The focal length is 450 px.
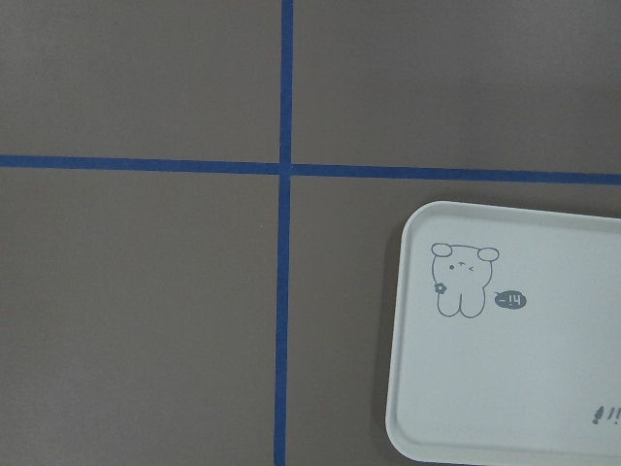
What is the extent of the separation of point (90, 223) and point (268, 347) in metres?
0.180

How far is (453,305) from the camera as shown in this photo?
1.275ft

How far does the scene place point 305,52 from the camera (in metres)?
0.384

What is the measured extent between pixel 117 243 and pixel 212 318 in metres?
0.101

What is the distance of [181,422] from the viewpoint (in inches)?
14.91

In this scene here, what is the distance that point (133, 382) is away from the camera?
37.6 cm

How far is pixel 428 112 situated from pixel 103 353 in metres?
0.342

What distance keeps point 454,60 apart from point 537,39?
3.04 inches

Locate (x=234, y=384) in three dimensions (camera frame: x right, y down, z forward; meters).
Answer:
(-0.065, 0.126, 0.381)

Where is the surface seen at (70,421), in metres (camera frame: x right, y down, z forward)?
(-0.200, 0.155, 0.373)

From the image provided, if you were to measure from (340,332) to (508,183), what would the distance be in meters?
0.196

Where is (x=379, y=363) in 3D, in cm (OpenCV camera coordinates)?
(5.9, 11.0, 38.8)

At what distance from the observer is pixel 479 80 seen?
0.392 meters

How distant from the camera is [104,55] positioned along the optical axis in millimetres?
374

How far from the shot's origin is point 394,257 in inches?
15.27

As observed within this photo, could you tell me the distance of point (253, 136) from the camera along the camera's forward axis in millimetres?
381

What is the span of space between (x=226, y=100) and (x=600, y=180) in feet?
1.096

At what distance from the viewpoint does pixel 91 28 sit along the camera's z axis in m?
0.373
